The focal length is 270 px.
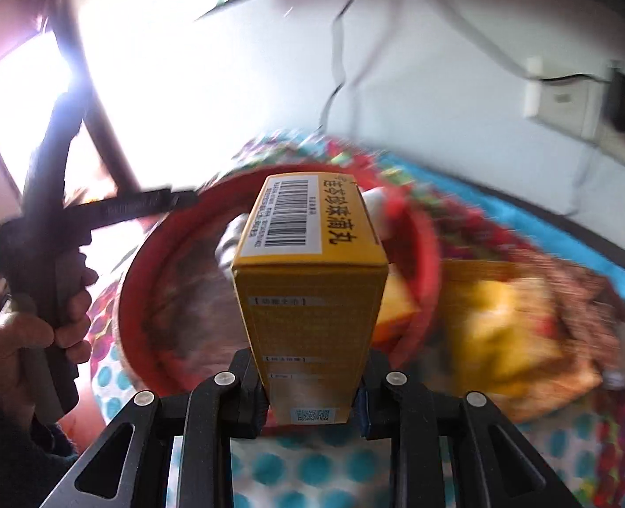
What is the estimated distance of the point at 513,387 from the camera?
13.1 centimetres

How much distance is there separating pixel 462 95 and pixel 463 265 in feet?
0.802

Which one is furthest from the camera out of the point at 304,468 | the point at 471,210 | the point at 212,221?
the point at 212,221

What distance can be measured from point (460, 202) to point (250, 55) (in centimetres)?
45.4

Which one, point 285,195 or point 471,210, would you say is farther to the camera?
point 471,210

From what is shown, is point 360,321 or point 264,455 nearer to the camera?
point 360,321

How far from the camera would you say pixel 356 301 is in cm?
5.7

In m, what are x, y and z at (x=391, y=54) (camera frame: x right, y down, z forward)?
(0.110, -0.276, 0.289)

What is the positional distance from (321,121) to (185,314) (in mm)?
382

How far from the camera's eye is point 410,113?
1.114ft

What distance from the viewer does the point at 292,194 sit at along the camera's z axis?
78 millimetres

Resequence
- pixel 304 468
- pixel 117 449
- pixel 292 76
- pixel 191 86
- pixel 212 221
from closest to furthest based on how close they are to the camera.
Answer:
pixel 117 449, pixel 304 468, pixel 212 221, pixel 292 76, pixel 191 86

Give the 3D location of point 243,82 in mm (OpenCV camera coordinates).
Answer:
(-142, -355, 467)

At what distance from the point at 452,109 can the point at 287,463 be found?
0.424 m

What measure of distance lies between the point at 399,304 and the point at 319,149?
11.33 inches

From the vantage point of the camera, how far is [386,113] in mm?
362

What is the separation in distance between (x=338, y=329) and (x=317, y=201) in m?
0.035

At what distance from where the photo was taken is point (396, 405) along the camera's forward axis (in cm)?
6.9

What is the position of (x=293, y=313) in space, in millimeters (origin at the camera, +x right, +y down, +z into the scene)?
(-4, 13, 59)

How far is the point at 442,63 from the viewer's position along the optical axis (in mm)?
257

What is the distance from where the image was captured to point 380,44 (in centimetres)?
28.7

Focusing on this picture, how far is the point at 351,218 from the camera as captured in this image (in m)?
0.067
